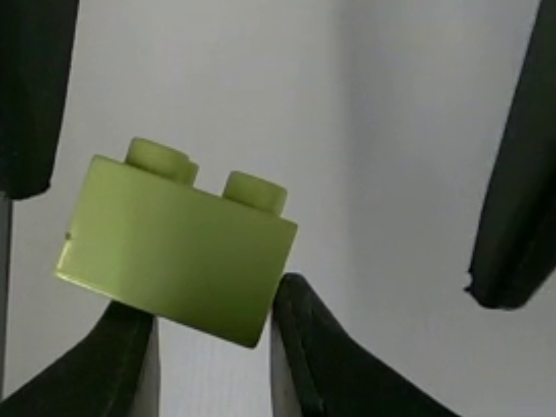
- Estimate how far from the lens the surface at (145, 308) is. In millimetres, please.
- 118 millimetres
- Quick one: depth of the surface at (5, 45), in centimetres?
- 9.6 centimetres
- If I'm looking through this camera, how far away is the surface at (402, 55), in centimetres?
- 35.4 centimetres
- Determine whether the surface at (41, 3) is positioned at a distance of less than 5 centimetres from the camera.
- nope
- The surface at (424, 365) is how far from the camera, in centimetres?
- 34.2 centimetres
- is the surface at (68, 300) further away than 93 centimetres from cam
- nope
